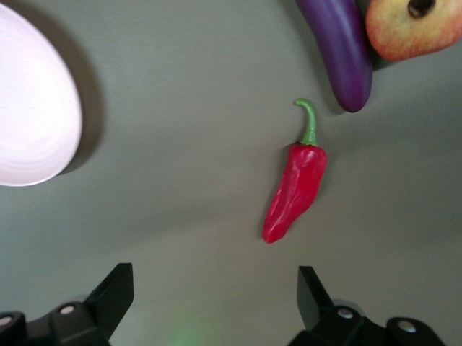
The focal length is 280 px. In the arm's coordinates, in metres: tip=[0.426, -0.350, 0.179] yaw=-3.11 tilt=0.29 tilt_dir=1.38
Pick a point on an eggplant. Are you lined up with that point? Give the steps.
Eggplant: at (336, 21)
Where the gripper would land: (234, 171)
Offset right in the image ≈ 0.092 m
Offset up in the image ≈ 0.152 m
Image right, in the arm's axes = (cos(yaw), sin(yaw)) = (cos(-3.11), sin(-3.11)) = (-1.000, -0.032)
Image up, in the arm's axes = (-sin(yaw), cos(yaw)) = (0.032, -1.000)
Move = offset right * image right + offset up * image up = 0.092 * (-1.000, -0.032) + 0.152 * (0.032, -1.000) = (-0.087, -0.155) m
Goal = tip + move = (0.426, -0.350) + (-0.087, -0.155) = (0.339, -0.505) m
Distance to move = sqrt((-0.087)^2 + (-0.155)^2) = 0.178 m
Lined up (within 0.02 m)? 0.178 >= 0.02, so no
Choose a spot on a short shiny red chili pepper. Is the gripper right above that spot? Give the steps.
Short shiny red chili pepper: at (304, 171)
Where the gripper would land: (234, 171)
Offset right in the image ≈ 0.076 m
Offset up in the image ≈ 0.014 m
Image right, in the arm's axes = (cos(yaw), sin(yaw)) = (cos(-3.11), sin(-3.11)) = (-1.000, -0.032)
Image up, in the arm's axes = (-sin(yaw), cos(yaw)) = (0.032, -1.000)
Move = offset right * image right + offset up * image up = 0.076 * (-1.000, -0.032) + 0.014 * (0.032, -1.000) = (-0.076, -0.016) m
Goal = tip + move = (0.426, -0.350) + (-0.076, -0.016) = (0.350, -0.366) m
Distance to move = sqrt((-0.076)^2 + (-0.016)^2) = 0.078 m
Lined up (within 0.02 m)? 0.078 >= 0.02, so no
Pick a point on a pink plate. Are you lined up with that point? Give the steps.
Pink plate: at (40, 112)
Where the gripper would land: (234, 171)
Offset right in the image ≈ -0.213 m
Offset up in the image ≈ 0.076 m
Image right, in the arm's axes = (cos(yaw), sin(yaw)) = (cos(-3.11), sin(-3.11)) = (-1.000, -0.032)
Image up, in the arm's axes = (-sin(yaw), cos(yaw)) = (0.032, -1.000)
Move = offset right * image right + offset up * image up = -0.213 * (-1.000, -0.032) + 0.076 * (0.032, -1.000) = (0.215, -0.069) m
Goal = tip + move = (0.426, -0.350) + (0.215, -0.069) = (0.641, -0.419) m
Distance to move = sqrt(0.215^2 + (-0.069)^2) = 0.226 m
Lined up (within 0.02 m)? 0.226 >= 0.02, so no
